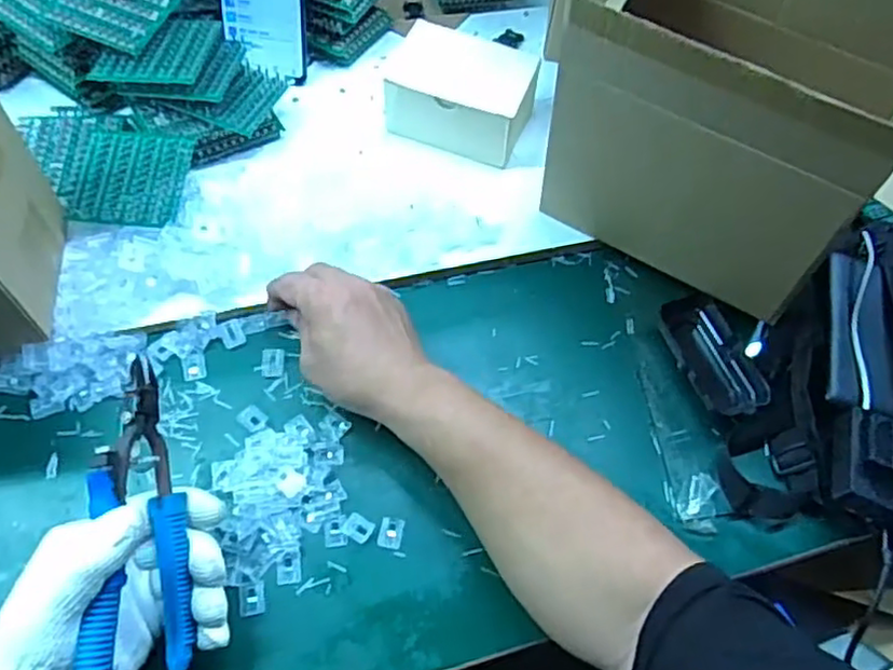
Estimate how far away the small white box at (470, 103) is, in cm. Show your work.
Edges: (382, 65), (531, 115)
Actual span ≈ 14.6 cm
Span in the image = √((531 − 382)² + (115 − 65)²) = 157 px
Focal length ≈ 710 px
Distance = focal length × actual span / span in the image = 710 × 14.6 / 157 = 66.0 cm
